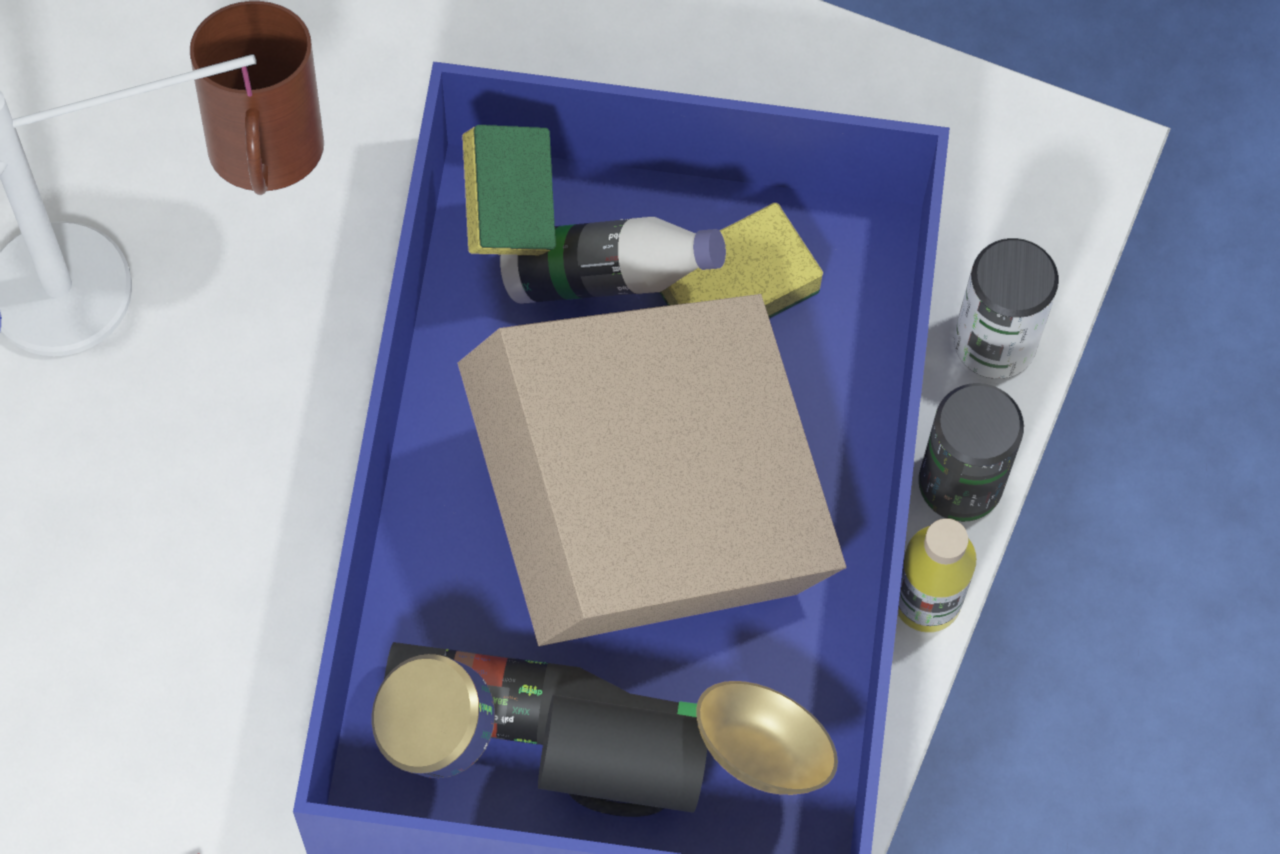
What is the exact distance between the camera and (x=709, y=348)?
2196mm

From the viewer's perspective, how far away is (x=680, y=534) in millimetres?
2130

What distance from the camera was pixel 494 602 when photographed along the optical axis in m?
2.24

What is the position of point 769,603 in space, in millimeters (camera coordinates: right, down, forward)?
(98, 133, 2246)

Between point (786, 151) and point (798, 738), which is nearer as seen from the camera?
point (798, 738)

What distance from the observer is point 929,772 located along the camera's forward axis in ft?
9.32

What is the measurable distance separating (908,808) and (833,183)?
0.73 metres

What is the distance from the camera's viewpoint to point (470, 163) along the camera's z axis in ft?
7.39

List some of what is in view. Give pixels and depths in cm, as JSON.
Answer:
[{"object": "can", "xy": [1005, 307], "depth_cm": 221.4}]

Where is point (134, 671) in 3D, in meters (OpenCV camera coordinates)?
(-0.377, 0.182, 2.220)

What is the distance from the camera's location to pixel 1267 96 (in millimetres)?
3134

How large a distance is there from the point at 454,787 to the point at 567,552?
0.734ft

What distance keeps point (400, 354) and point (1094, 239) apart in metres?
0.56

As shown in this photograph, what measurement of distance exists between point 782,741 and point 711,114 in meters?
0.49

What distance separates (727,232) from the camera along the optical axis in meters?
2.33

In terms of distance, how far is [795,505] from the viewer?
218.6 centimetres

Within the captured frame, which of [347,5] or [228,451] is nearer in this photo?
[228,451]

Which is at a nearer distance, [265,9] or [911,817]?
[265,9]
